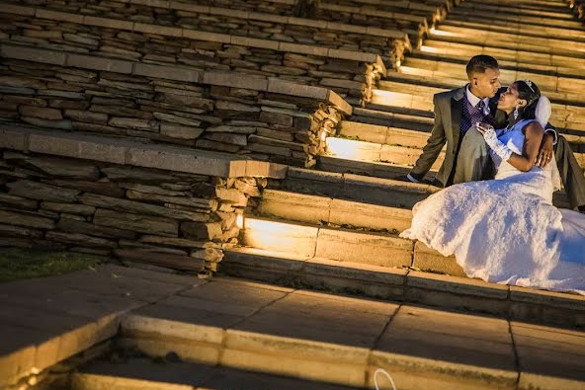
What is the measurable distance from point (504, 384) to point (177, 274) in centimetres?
257

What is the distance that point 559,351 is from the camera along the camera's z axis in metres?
4.15

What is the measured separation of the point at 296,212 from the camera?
6.03m

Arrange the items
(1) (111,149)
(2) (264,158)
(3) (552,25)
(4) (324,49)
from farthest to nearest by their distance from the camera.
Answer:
(3) (552,25)
(4) (324,49)
(2) (264,158)
(1) (111,149)

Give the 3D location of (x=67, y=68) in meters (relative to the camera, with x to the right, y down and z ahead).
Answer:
(-2.29, -1.29, 6.96)

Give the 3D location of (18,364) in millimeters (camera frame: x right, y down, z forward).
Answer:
(-1227, 760, 3098)

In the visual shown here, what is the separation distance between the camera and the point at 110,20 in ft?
30.7

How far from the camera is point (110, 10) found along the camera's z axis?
34.8ft

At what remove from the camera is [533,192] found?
5388mm

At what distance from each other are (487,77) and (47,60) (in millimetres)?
4310

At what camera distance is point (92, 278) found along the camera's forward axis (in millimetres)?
4739

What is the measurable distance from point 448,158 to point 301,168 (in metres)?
1.38

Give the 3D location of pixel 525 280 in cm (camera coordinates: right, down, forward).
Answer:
(172, 64, 505)

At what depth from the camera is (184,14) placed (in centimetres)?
1059

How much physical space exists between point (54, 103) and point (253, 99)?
199 cm

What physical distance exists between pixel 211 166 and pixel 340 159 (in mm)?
2030

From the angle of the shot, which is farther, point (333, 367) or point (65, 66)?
point (65, 66)

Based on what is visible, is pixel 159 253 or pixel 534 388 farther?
pixel 159 253

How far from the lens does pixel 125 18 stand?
1041 centimetres

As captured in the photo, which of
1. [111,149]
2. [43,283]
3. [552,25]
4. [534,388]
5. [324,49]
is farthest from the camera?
[552,25]

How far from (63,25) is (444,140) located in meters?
5.87

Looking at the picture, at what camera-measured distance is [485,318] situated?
487 centimetres

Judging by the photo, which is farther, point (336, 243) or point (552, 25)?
point (552, 25)
